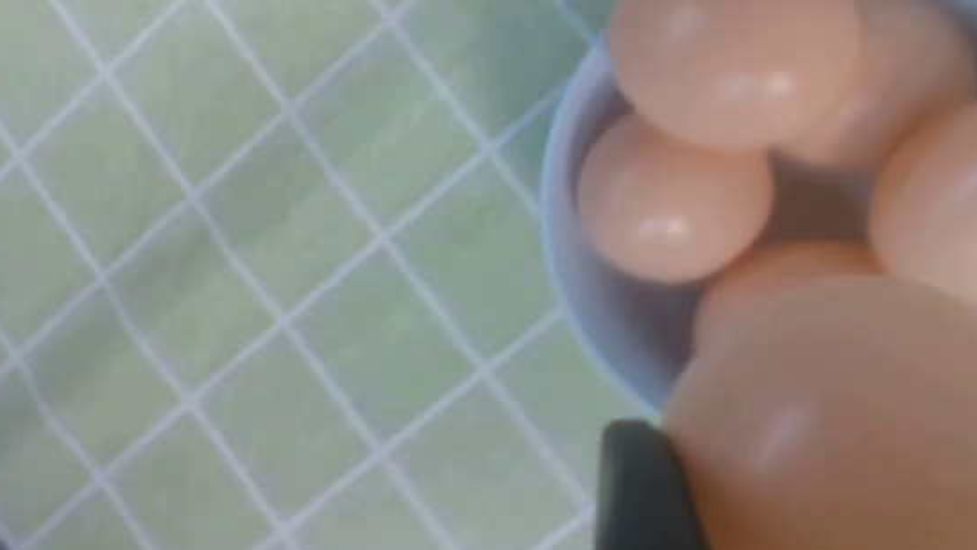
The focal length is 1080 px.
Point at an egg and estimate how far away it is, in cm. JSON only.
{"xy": [668, 210], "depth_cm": 23.8}
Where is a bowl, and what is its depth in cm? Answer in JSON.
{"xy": [632, 323], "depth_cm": 26.1}
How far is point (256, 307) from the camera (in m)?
0.328
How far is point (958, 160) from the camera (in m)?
0.211
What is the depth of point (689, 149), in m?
0.239
